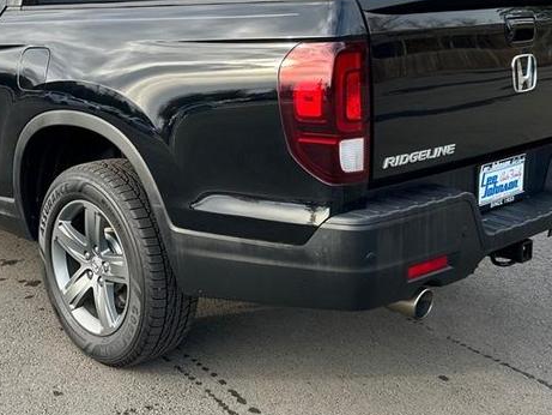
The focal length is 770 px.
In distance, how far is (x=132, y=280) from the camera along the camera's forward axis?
9.87ft

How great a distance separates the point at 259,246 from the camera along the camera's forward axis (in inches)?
104

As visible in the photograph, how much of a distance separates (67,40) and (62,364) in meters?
1.39

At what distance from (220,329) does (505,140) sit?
154cm

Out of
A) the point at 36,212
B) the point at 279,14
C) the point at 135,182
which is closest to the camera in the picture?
the point at 279,14

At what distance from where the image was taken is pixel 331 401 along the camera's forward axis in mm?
3113

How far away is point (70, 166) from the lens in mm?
3536

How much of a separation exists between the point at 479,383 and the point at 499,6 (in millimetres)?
1501

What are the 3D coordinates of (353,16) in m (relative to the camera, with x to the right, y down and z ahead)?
(0.24, -0.60, 2.39)

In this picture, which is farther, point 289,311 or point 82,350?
point 289,311

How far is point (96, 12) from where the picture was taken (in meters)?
3.00

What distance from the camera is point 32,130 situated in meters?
3.22

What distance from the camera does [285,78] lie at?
2439 millimetres

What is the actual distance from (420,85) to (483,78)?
15.0 inches

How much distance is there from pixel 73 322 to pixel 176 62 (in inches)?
52.8

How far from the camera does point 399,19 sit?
2.53 metres

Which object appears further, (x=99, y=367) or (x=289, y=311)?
(x=289, y=311)

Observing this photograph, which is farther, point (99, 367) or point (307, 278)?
point (99, 367)

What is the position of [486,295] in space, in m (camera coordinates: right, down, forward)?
(1.09, 0.45, 4.24)

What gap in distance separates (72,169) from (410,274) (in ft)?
4.76

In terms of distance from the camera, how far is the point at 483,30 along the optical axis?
9.35 feet

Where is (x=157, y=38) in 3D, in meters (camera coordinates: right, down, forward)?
(-0.43, -0.62, 2.74)

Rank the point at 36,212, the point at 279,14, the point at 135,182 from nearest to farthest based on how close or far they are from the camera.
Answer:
the point at 279,14, the point at 135,182, the point at 36,212
